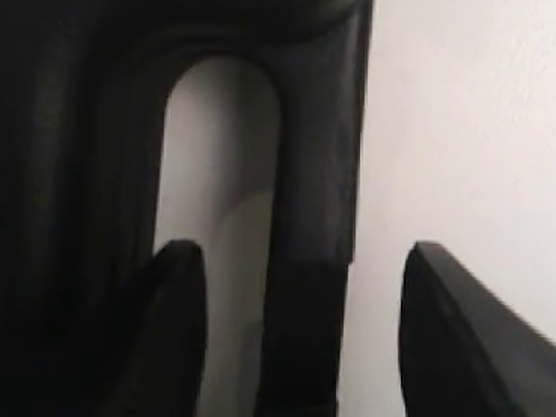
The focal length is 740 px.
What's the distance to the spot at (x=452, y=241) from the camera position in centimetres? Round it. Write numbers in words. Sixteen centimetres
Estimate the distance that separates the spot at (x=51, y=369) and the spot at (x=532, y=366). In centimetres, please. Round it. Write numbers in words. Five centimetres
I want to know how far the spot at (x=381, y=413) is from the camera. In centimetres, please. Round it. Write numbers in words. Sixteen centimetres
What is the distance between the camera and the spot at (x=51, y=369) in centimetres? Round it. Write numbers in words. Eight centimetres
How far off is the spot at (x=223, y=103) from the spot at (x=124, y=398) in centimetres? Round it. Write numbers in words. Nine centimetres
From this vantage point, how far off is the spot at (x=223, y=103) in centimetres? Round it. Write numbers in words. Fifteen centimetres
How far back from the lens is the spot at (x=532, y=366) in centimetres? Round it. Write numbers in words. Eight centimetres
